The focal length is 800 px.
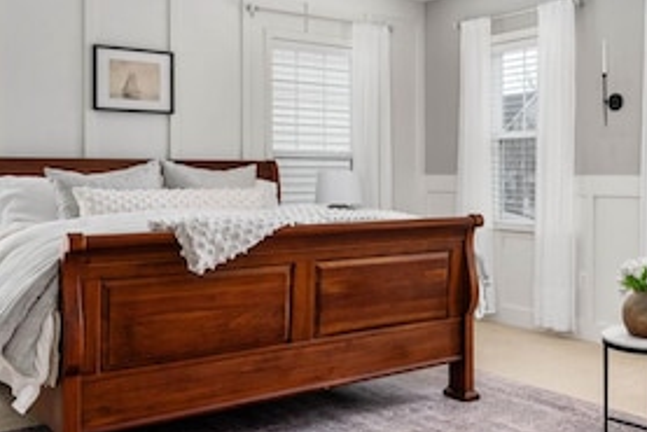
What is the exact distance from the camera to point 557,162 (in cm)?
549

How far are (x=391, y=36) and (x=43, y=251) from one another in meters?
4.07

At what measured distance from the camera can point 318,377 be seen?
372cm

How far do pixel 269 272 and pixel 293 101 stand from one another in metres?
2.94

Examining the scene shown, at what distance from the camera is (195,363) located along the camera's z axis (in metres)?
3.39

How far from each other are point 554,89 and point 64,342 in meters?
3.75

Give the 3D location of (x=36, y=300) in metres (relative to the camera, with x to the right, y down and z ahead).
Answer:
(-1.04, 0.30, 3.19)

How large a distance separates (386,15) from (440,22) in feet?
1.54

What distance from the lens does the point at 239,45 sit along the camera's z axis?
19.7 feet

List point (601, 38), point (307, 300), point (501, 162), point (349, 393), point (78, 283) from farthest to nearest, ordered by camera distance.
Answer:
1. point (501, 162)
2. point (601, 38)
3. point (349, 393)
4. point (307, 300)
5. point (78, 283)

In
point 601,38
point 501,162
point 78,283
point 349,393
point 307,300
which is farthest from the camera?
point 501,162

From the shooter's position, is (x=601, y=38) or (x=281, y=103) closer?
(x=601, y=38)

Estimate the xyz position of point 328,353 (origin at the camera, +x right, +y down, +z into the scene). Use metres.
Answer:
(0.04, 0.63, 3.74)

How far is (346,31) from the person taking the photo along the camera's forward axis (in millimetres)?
6503

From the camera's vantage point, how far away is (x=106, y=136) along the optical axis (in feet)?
18.2

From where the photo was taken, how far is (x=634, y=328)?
10.2ft

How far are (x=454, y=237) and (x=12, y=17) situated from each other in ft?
10.1

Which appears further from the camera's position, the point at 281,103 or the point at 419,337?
the point at 281,103

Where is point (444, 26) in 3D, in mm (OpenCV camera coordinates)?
(1041, -1615, 6691)

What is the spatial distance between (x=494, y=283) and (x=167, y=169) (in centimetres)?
265

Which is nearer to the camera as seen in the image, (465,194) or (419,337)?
(419,337)

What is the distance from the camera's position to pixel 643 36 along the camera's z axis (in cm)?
492

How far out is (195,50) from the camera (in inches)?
231
